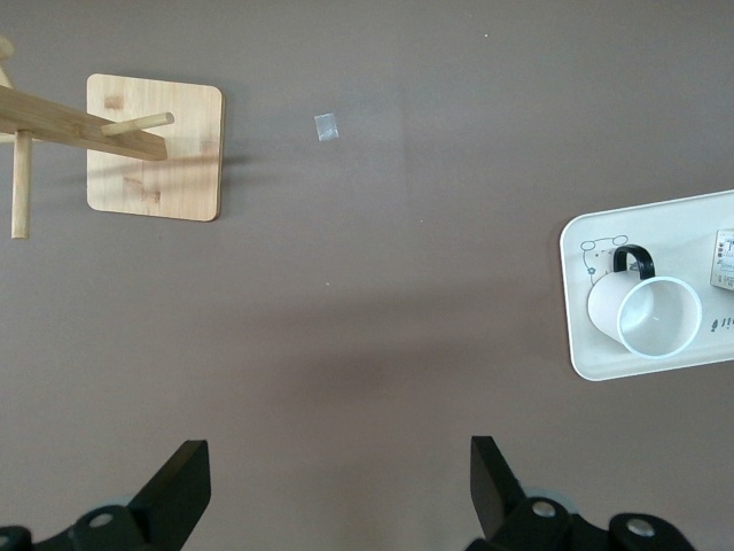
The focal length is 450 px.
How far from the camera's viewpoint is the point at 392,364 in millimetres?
584

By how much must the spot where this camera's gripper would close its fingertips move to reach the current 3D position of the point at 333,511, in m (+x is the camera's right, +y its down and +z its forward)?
(-0.042, 0.261, 0.455)

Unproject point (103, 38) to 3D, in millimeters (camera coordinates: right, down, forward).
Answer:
(-316, -287, 522)

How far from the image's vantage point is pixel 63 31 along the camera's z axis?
0.521m

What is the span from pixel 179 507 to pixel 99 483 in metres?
0.623

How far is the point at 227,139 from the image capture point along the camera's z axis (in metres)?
0.540

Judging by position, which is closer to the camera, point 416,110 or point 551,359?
point 416,110

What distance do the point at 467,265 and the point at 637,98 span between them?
0.933 feet

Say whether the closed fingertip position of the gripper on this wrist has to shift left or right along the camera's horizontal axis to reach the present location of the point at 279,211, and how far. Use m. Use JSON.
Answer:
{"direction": "left", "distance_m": 0.103}

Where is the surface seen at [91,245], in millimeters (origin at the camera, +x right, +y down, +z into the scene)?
(-356, -45, 562)

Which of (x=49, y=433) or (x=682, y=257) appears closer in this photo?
(x=682, y=257)

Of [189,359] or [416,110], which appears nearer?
[416,110]

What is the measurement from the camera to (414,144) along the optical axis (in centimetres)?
54.0

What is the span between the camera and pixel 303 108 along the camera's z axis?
1.751 feet

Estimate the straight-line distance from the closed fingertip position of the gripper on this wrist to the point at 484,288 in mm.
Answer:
436

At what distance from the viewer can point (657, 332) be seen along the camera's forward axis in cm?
55.7

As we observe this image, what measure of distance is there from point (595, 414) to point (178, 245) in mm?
593

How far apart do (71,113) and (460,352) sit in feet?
1.582

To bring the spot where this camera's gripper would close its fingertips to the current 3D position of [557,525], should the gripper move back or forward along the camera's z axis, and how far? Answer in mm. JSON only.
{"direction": "back", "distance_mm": 66}

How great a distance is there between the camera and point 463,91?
1.738 feet

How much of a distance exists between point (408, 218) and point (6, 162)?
50.4 cm

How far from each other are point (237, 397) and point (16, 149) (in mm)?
381

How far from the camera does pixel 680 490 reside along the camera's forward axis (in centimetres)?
61.2

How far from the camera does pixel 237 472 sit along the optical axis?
61.0 cm

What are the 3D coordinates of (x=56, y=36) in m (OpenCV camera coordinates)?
(-0.371, -0.289, 0.522)
